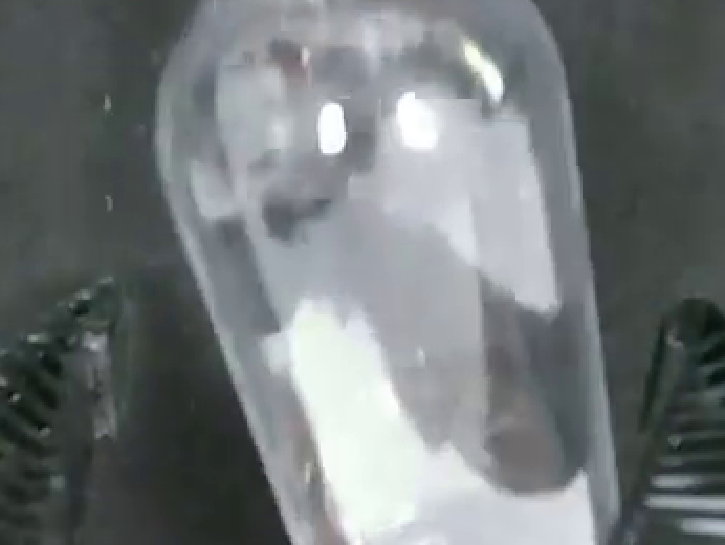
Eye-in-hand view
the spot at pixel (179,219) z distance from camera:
12.8 centimetres
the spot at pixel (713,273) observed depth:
15.5 centimetres
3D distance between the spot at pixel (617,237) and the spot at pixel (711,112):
2.2 centimetres
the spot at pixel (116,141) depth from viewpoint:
12.7 centimetres
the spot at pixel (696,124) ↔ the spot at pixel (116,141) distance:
8.2 centimetres
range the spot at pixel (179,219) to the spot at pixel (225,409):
3.9 centimetres
